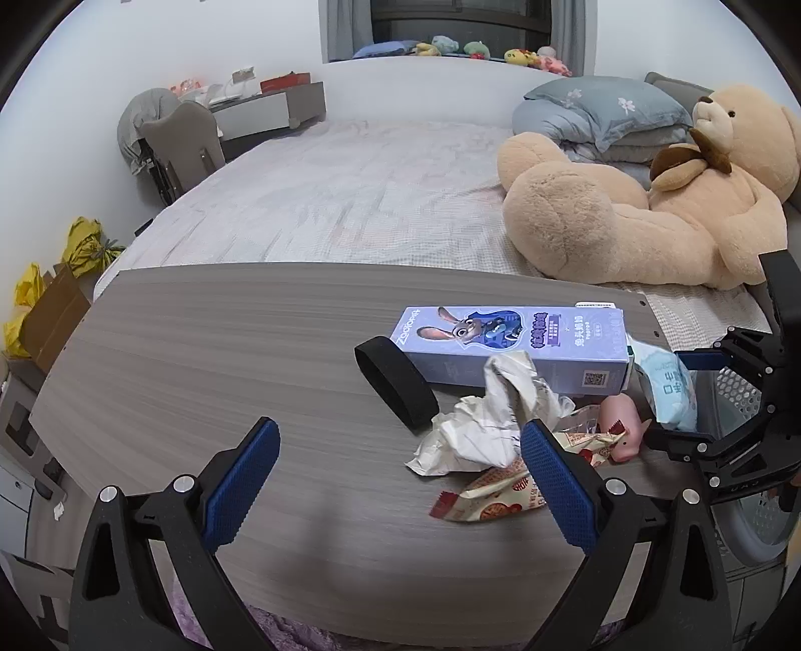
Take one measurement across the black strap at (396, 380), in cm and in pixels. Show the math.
Real size ~ 6.5 cm
Endpoints: (365, 342), (430, 422)
Size in pixels = sqrt((430 - 365)**2 + (422 - 342)**2) = 103 px
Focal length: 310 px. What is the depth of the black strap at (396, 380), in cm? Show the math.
Distance from the camera = focal length * real size / size in pixels = 310 * 6.5 / 103 = 19.6 cm
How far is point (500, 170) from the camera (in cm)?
58.8
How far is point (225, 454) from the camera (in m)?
0.081
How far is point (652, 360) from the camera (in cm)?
15.2
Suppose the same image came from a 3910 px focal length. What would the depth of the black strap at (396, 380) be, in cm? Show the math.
Distance from the camera = focal length * real size / size in pixels = 3910 * 6.5 / 103 = 246.7 cm
